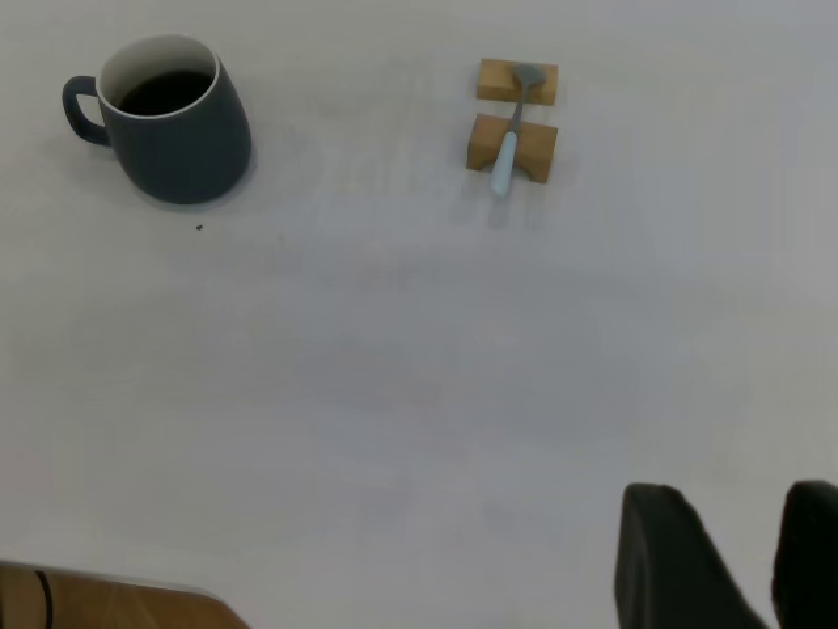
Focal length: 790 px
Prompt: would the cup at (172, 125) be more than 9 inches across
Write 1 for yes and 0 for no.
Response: 0

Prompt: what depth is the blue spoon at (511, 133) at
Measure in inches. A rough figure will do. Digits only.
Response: 22

